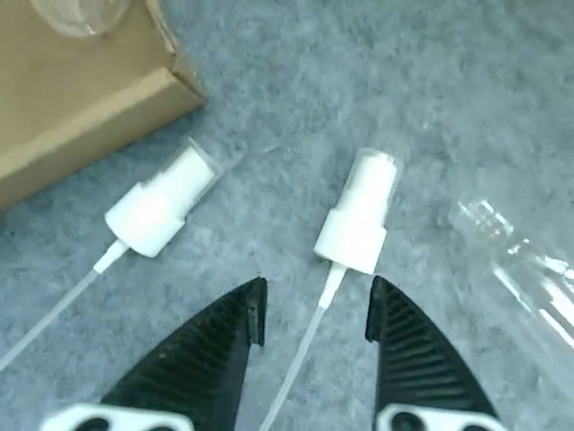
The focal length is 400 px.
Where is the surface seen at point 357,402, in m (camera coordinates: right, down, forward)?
(0.024, 0.075, 0.162)

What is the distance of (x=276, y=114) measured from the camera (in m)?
0.155

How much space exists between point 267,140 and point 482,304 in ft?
0.345

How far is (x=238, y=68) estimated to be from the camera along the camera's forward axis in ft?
0.504

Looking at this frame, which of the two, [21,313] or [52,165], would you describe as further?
[21,313]

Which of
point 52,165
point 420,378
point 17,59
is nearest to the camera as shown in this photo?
point 420,378

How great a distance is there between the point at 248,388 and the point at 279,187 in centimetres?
8.1

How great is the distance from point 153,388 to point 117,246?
88 millimetres

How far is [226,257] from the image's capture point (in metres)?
0.159

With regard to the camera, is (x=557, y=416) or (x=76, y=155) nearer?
(x=76, y=155)

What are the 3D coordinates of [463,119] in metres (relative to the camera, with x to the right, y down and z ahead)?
(0.063, -0.036, 0.154)

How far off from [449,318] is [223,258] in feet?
0.302

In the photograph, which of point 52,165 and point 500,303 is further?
point 500,303

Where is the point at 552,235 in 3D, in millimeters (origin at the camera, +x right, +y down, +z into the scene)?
(98, 8, 156)

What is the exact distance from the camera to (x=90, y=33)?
152mm

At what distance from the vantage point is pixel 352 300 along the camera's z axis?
0.159 m

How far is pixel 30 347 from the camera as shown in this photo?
0.163m

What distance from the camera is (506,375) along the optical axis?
6.31 inches

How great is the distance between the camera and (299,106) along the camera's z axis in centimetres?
15.4

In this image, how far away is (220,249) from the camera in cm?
15.9

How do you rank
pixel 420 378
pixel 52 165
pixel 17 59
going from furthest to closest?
pixel 17 59 → pixel 52 165 → pixel 420 378

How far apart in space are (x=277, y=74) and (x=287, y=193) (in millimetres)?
45

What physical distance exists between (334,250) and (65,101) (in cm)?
11.6
